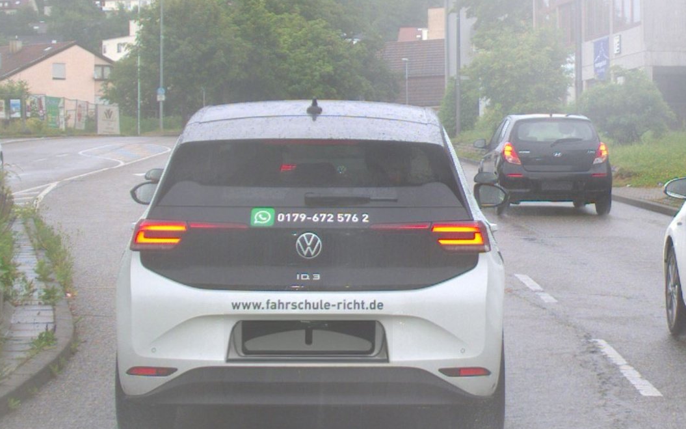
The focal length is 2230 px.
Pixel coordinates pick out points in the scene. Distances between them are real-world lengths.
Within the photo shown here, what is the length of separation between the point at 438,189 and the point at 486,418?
38.8 inches

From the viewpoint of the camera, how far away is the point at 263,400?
365 inches

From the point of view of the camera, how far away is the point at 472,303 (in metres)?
9.30

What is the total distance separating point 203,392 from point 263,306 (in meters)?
0.43

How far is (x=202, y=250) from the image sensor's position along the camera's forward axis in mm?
9308

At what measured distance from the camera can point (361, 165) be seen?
30.5ft

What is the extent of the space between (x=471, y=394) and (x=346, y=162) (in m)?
1.10

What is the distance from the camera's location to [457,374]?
9.28 metres

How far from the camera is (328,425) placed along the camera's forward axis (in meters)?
9.23

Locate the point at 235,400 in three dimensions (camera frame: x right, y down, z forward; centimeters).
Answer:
(-44, 76, 925)

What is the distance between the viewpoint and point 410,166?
9.46m

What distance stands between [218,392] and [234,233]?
66 cm

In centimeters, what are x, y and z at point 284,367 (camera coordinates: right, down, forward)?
(-24, 62, 918)

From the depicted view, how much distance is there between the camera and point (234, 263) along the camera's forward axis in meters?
9.32

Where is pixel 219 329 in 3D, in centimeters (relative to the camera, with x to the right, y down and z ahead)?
(-51, 47, 925)

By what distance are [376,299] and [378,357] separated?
0.79 feet

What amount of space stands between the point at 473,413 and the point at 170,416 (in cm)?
126

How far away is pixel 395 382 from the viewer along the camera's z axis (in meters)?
9.21
